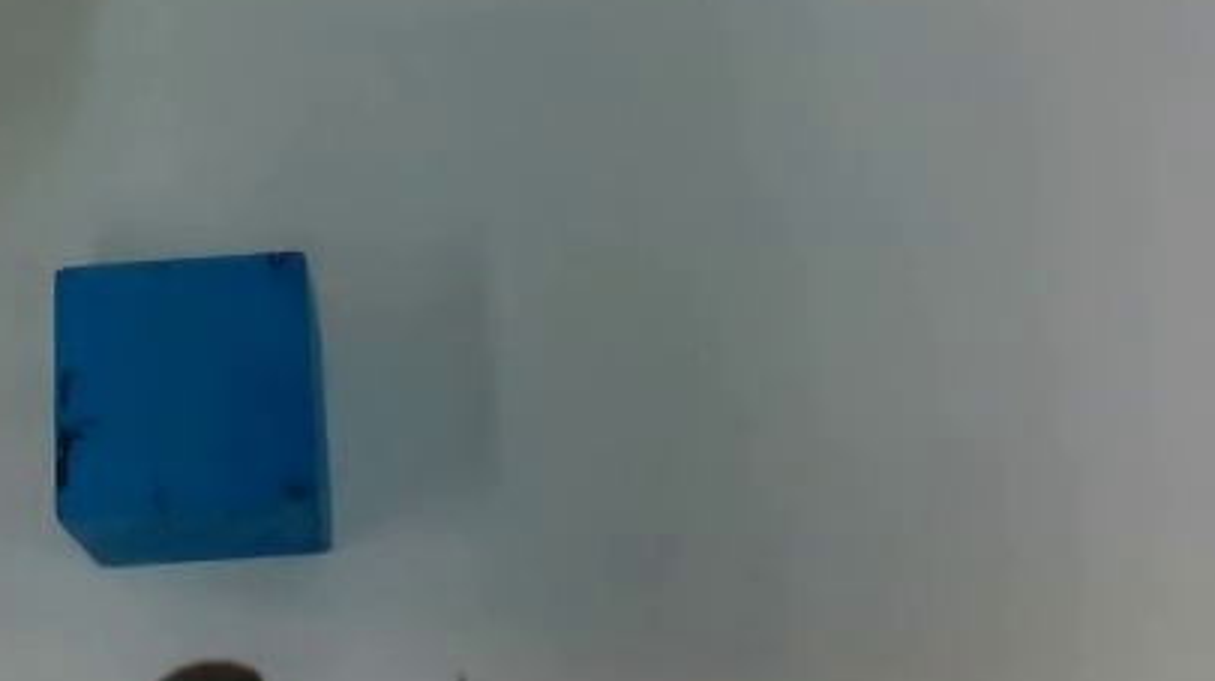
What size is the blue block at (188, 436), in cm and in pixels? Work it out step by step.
Actual span ≈ 6.2 cm
Edges: (177, 262), (197, 559)
Span in pixels = sqrt((197 - 177)^2 + (559 - 262)^2) = 298 px
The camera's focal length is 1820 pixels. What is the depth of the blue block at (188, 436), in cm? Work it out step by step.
Depth = focal length * actual span / span in pixels = 1820 * 6.2 / 298 = 37.9 cm
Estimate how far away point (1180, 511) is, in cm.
37.6
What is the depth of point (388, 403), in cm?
39.2
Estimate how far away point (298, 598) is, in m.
0.38
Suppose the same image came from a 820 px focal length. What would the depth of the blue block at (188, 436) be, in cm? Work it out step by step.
Depth = focal length * actual span / span in pixels = 820 * 6.2 / 298 = 17.1 cm
